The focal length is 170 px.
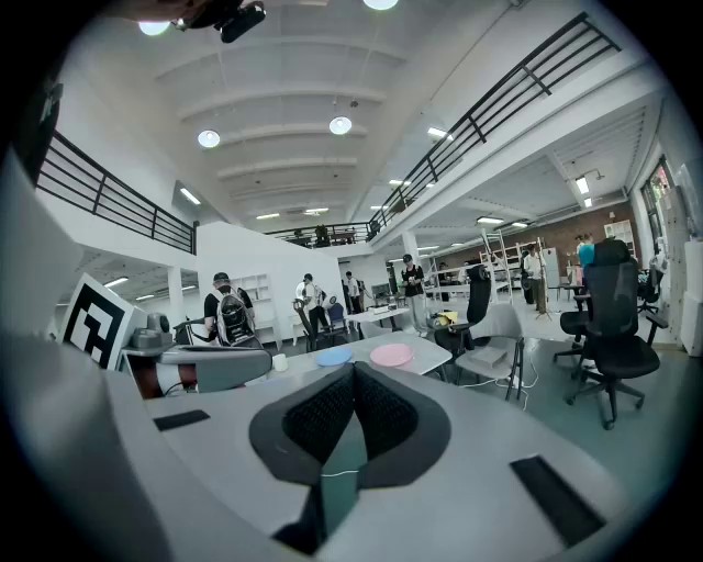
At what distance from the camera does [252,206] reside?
22.369 ft

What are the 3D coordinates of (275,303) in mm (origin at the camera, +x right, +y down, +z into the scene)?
(-2067, 537, 4008)

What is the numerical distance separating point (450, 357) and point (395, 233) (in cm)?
449.1

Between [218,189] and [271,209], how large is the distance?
9.677ft

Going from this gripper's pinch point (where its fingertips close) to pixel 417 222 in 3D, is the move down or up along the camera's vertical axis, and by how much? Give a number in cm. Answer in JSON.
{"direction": "up", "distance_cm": 150.4}

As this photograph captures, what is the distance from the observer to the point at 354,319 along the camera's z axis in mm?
2124

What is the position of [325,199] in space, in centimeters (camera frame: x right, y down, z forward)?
(-151.7, -426.1, 785.5)

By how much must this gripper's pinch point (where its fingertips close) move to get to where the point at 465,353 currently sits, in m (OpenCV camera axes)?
(0.928, 0.547, 1.077)

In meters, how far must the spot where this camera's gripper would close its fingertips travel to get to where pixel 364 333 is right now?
1.52

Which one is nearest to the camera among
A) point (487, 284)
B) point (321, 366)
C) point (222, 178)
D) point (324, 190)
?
point (321, 366)

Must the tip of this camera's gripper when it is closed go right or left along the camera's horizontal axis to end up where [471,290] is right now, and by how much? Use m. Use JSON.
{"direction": "right", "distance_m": 1.347}

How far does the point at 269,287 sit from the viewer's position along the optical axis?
396.3 centimetres

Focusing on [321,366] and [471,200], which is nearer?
[321,366]

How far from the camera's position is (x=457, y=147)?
2.25 metres

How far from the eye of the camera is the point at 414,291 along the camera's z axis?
9.061 feet

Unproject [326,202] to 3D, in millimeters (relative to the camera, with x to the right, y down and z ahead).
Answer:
(-1510, -4230, 8163)

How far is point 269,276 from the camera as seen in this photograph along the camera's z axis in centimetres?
401.7

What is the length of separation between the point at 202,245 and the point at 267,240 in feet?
6.20

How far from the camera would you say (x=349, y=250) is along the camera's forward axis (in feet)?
20.86

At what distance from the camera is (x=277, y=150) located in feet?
14.89

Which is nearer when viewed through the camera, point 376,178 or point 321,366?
point 321,366

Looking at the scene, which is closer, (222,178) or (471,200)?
(471,200)

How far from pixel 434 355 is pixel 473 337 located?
74.3 centimetres

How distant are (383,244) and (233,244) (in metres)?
4.66

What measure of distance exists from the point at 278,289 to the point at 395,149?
537.5 cm

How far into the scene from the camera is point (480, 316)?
1.43 metres

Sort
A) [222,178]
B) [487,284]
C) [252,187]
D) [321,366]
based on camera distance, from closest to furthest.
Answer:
1. [321,366]
2. [487,284]
3. [222,178]
4. [252,187]
